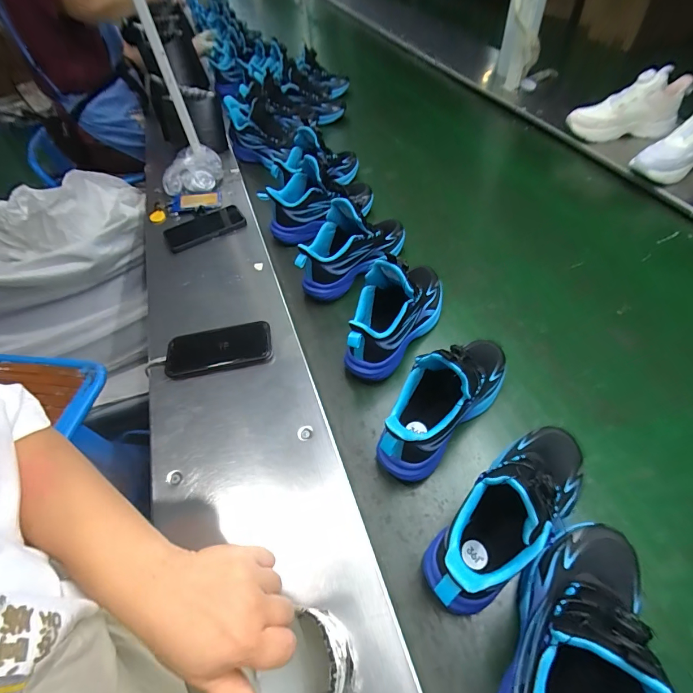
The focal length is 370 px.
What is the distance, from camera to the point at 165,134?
1.130 metres

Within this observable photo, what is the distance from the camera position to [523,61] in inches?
44.78

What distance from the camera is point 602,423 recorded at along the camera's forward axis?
498 millimetres

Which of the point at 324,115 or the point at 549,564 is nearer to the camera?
the point at 549,564

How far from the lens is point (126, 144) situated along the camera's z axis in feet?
4.231

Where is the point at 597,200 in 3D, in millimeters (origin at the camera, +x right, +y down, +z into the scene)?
(578, -335, 853)

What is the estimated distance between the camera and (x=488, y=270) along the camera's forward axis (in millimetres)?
687

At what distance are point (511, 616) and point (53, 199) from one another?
1276 millimetres

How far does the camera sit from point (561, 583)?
1.151ft

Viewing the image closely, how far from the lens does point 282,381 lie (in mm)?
554

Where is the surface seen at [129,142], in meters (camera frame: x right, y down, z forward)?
(-0.753, -0.707, 1.287)

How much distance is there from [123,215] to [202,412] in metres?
0.737

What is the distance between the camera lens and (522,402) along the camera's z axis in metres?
0.526

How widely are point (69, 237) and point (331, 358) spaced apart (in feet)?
3.005

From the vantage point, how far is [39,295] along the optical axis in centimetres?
101.2

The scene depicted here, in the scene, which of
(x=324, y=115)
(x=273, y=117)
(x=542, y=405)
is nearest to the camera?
(x=542, y=405)

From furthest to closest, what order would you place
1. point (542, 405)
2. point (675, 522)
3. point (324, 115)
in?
point (324, 115) > point (542, 405) > point (675, 522)

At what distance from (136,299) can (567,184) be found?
1203mm

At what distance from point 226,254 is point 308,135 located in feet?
1.047

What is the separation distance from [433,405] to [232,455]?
0.882 ft

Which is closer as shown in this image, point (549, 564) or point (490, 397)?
point (549, 564)

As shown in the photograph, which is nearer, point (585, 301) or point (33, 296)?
point (585, 301)

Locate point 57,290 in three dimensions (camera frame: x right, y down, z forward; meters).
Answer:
(-0.793, -0.154, 1.017)
